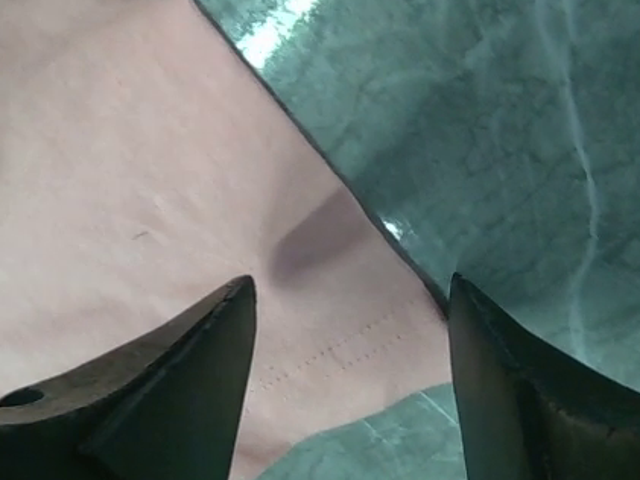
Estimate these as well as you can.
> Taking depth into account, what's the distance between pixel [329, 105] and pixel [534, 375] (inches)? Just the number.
3.0
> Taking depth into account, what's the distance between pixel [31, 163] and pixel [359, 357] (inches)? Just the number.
4.1
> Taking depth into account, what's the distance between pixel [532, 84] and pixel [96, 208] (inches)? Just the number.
4.7
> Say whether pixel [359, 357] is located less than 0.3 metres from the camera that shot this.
Yes
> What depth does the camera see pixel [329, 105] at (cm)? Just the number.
13.6
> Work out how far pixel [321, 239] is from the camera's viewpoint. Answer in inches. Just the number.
6.0
